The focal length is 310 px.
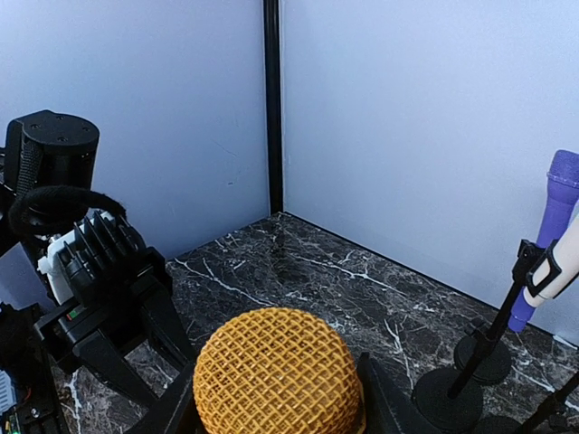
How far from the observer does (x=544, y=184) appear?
1.318ft

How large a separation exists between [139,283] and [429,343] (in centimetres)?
48.0

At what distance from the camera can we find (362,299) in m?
0.572

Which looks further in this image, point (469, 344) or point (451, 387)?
point (469, 344)

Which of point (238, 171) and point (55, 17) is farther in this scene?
point (238, 171)

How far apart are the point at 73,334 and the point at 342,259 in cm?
61.3

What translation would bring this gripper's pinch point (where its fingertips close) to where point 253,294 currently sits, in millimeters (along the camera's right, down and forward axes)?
(-54, 99, 503)

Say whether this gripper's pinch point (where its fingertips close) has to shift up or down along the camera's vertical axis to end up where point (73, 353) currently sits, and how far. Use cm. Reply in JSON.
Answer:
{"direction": "down", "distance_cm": 2.2}

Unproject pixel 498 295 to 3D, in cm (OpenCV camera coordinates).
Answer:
(45.2, 16.1, 51.9)

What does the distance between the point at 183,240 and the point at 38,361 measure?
470mm

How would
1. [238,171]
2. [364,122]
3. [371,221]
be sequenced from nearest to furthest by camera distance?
[364,122] < [371,221] < [238,171]

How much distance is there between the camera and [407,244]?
26.15 inches

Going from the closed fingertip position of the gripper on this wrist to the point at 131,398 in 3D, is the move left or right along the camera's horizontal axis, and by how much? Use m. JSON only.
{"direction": "left", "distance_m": 0.083}

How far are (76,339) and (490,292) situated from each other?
2.248 ft

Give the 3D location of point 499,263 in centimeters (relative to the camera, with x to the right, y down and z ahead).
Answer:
(43.5, 9.1, 50.6)

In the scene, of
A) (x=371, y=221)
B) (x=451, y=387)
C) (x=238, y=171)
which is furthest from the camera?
(x=238, y=171)

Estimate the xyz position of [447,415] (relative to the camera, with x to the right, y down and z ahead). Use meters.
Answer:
(0.227, 0.270, 0.321)

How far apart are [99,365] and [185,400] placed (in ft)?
0.344

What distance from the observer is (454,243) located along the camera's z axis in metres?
0.574

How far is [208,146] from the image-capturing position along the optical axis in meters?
0.745

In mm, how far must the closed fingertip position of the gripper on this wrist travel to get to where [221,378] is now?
33

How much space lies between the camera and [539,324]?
1.485ft

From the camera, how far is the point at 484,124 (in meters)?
0.457

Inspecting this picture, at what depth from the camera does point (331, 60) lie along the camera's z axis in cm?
65.0

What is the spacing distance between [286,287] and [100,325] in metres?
0.485

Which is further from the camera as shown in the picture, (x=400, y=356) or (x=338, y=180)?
(x=338, y=180)

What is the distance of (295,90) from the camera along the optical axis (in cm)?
76.6
